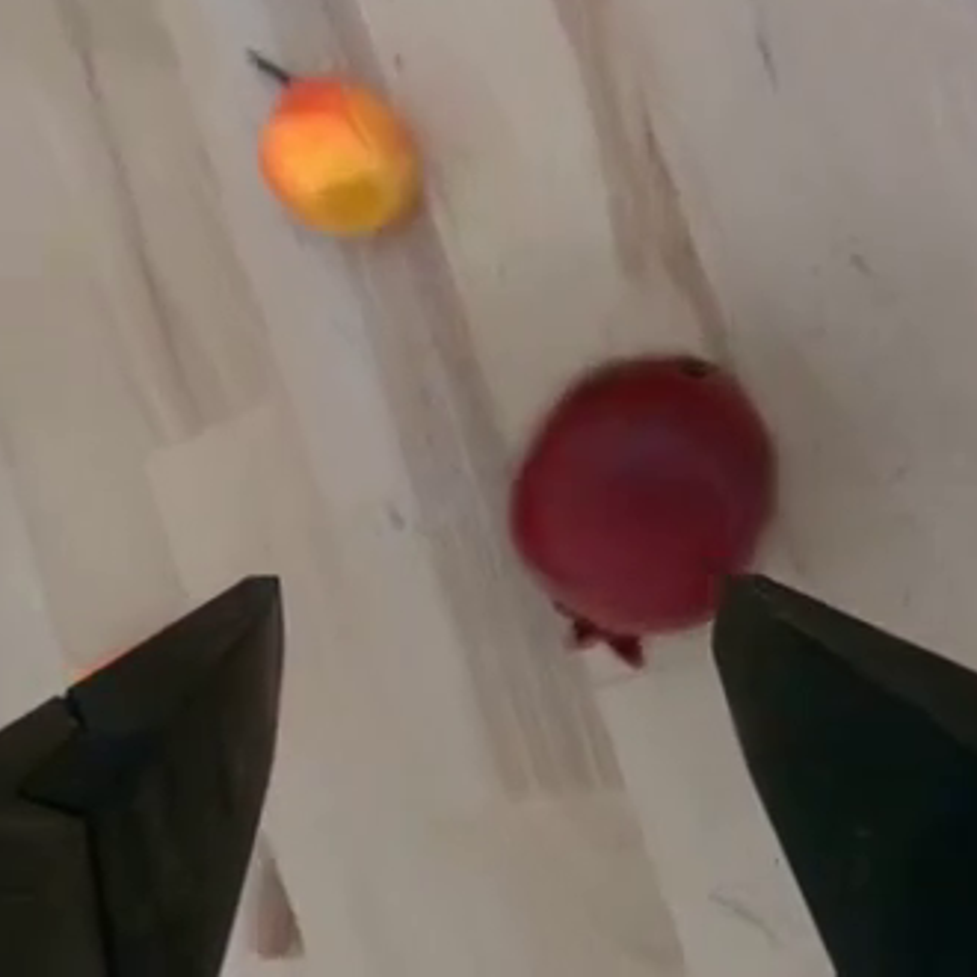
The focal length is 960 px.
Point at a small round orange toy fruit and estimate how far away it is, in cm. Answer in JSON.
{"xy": [336, 146], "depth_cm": 17.7}
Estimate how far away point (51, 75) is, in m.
0.235
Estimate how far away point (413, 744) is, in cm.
21.5
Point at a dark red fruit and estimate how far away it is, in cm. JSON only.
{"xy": [646, 475], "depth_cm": 14.6}
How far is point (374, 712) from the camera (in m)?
0.218
